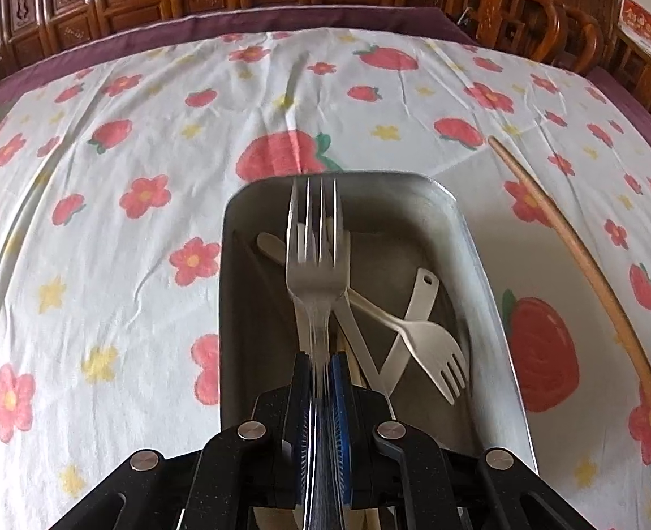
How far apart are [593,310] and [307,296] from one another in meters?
0.222

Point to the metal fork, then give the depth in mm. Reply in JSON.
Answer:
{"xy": [315, 287], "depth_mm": 145}

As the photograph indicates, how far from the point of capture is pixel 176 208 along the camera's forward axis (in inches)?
9.27

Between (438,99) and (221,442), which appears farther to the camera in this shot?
(438,99)

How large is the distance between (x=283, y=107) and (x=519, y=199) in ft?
0.753

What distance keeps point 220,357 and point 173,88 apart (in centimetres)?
34.1

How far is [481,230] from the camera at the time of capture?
239mm

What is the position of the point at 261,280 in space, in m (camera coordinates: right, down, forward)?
(-0.036, 0.009, 0.190)

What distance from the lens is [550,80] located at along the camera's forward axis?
436 millimetres

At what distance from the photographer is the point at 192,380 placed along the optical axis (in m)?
0.171

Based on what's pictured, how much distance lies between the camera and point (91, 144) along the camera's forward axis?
28.0 centimetres

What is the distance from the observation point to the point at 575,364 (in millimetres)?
184

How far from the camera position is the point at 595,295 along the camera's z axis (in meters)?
0.214

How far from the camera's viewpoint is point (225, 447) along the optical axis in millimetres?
71

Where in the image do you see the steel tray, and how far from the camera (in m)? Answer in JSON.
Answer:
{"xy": [485, 298], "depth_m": 0.149}

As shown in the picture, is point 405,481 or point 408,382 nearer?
point 405,481

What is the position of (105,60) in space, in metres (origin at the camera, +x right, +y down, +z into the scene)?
(-0.564, -0.535, 0.651)

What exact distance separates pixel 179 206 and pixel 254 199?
0.091 metres

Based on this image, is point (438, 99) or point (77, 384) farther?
point (438, 99)
